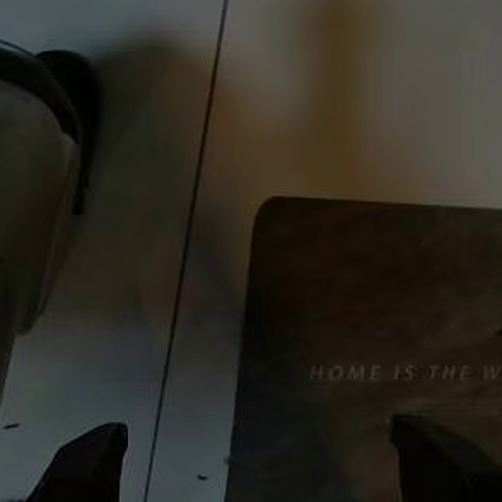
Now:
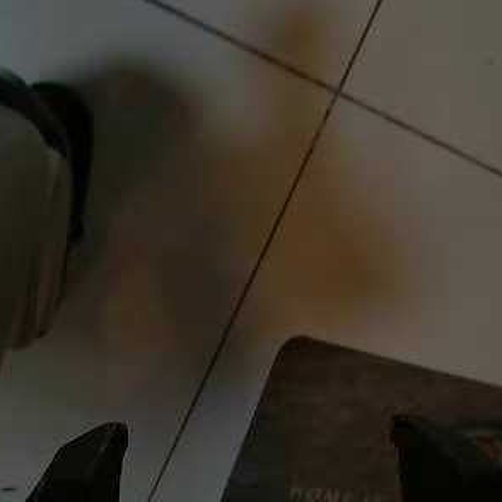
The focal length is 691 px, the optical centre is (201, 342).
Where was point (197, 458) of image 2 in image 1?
[198, 356]
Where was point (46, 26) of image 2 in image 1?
out of view
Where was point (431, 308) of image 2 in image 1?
[414, 134]
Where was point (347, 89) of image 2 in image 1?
out of view
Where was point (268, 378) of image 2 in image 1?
[252, 251]
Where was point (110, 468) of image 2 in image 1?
on the gripper
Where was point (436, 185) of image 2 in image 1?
out of view
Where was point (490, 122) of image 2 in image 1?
out of view
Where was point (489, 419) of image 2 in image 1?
out of view
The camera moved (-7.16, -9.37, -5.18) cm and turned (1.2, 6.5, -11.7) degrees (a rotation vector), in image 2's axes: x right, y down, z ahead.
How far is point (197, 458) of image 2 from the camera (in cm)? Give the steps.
Match in image 1: (198, 356)
Lens distortion: small
Corrected for the turn = (198, 356) rotated by (-1.2, -6.5, 11.7) degrees = (115, 362)
Disparity in y = 362 - 458 = -96 px
Pixels from centre = 362 - 342 = 20 px
Depth = (focal length * move down - pixels from centre * move ahead) / disparity = (691 * (-9.37) - 20 * (-5.18)) / (-96) = (-6474.67 - (-103.6)) / (-96) = -6371.07 / (-96) = 66.4 cm
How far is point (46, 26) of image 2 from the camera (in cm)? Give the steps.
Match in image 1: out of view, so can't triangulate
Depth: about 49.8 cm
